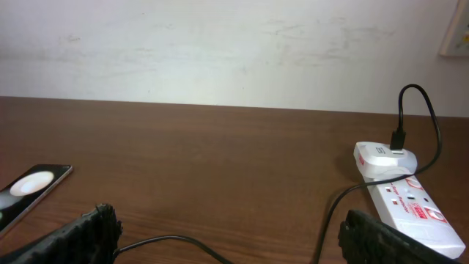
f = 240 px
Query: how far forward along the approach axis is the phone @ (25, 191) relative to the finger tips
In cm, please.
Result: 21.1 cm.
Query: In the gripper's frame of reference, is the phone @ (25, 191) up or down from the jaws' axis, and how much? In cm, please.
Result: Down: 15.9 cm.
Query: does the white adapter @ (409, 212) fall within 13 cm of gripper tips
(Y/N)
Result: N.
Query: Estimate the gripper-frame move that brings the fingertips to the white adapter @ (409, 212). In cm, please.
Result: Right: 20.8 cm, down: 13.2 cm, forward: 14.4 cm.
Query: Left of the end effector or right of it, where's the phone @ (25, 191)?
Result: Left.
